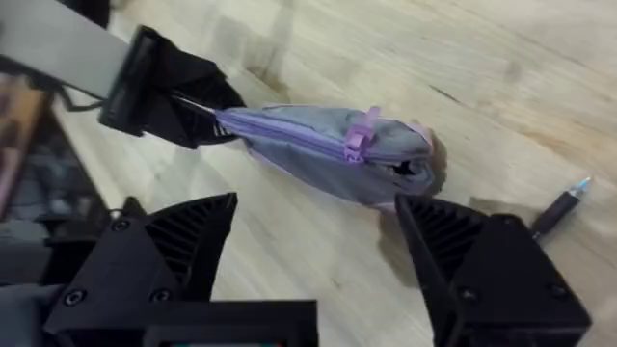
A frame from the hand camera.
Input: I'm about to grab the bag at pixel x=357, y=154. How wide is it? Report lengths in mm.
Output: About 70 mm, judging by the image.
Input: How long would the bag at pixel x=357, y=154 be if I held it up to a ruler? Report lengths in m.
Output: Approximately 0.158 m.
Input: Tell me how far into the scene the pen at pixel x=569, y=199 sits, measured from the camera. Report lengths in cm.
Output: Close to 24.7 cm.
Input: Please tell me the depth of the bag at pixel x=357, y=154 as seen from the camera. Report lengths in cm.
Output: It's 23.8 cm away.
